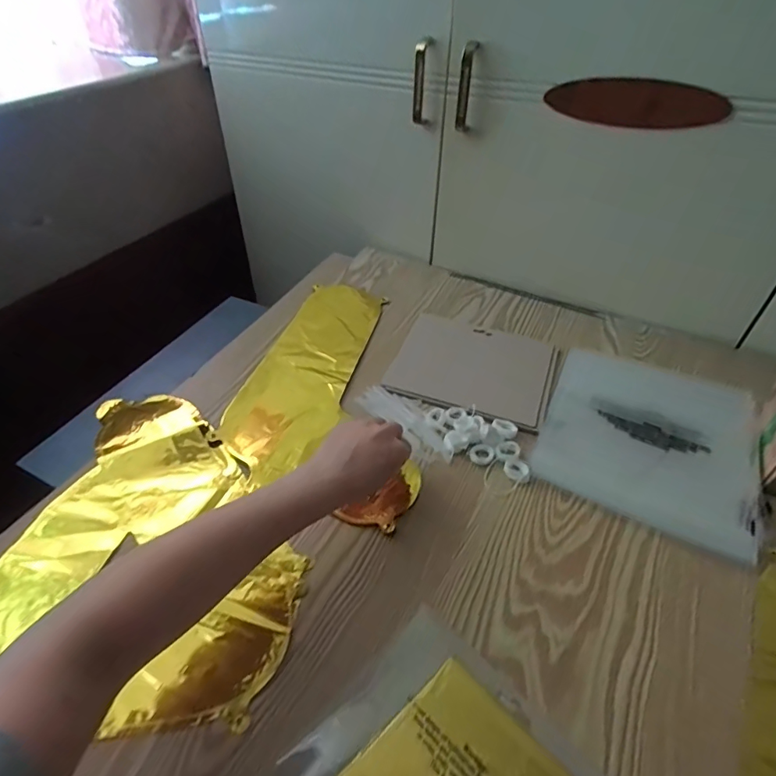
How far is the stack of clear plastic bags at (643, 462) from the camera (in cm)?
53.8
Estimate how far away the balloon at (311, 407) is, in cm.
61.8
